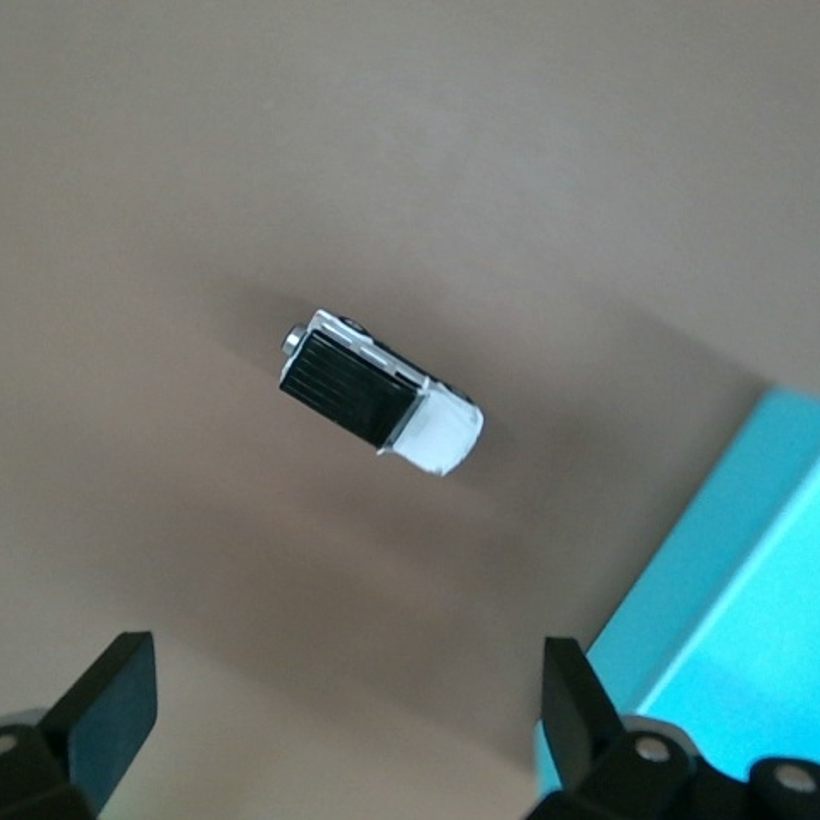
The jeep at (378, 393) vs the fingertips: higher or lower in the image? Higher.
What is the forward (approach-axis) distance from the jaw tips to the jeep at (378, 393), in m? Roughly 0.22m.
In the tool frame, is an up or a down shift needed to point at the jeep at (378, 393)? Up.
